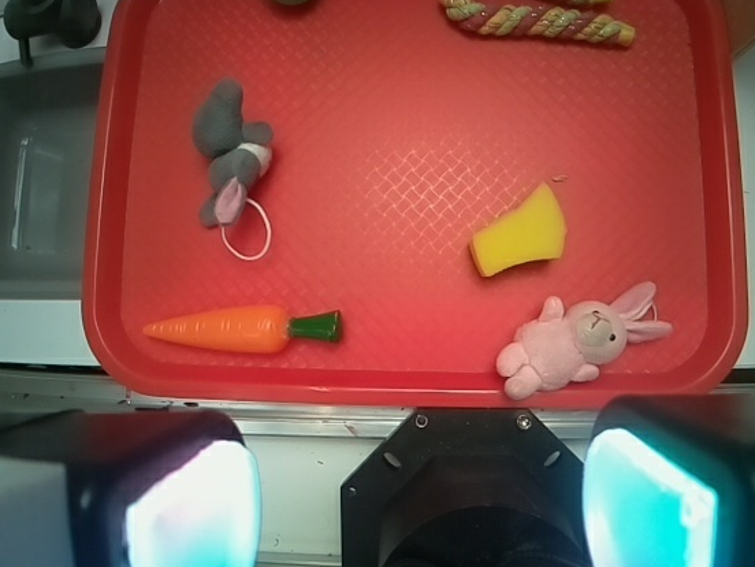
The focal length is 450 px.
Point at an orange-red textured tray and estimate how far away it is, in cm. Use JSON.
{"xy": [416, 125], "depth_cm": 28.7}
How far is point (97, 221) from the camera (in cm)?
27.2
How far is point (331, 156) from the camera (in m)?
0.286
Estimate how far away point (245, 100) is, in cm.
29.0
